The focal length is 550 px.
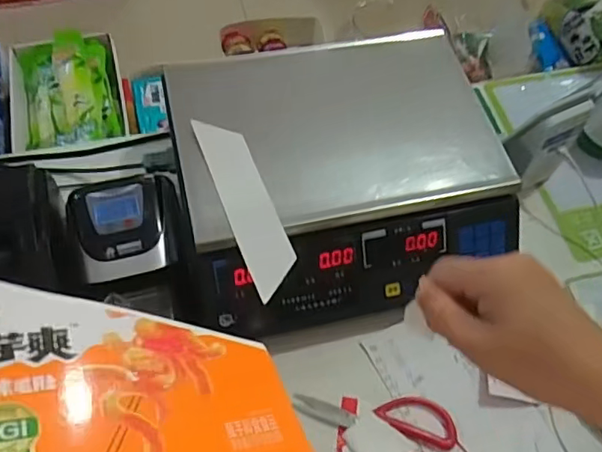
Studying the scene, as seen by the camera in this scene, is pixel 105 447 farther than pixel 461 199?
No

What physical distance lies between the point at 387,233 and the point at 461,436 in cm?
21.7

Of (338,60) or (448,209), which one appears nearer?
(448,209)

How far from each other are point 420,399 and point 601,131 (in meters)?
0.43

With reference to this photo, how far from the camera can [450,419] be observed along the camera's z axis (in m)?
0.56

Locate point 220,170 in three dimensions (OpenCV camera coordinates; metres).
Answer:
(-0.080, -0.055, 0.546)

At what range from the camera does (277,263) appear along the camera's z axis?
50.2 centimetres

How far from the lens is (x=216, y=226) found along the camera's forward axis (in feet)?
1.70

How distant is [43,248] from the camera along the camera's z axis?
53.8 cm

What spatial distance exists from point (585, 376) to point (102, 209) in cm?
47.2

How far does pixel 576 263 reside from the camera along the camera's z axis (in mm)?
657

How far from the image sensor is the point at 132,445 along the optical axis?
0.21 metres

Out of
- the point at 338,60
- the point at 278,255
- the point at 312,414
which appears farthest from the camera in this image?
the point at 338,60

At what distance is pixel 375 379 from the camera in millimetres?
578

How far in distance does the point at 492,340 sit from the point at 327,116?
0.41 m

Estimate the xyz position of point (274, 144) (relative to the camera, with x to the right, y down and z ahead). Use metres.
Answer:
(-0.030, -0.093, 0.620)

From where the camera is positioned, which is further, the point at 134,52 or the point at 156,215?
the point at 134,52

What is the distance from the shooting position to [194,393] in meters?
0.24

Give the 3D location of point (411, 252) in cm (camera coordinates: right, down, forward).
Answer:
(11.6, 2.8, 57.2)

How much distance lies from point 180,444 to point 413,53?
0.53 meters

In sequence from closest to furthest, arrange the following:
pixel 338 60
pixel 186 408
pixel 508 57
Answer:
pixel 186 408
pixel 338 60
pixel 508 57

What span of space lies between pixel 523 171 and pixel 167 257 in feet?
1.37

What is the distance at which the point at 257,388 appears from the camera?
256mm
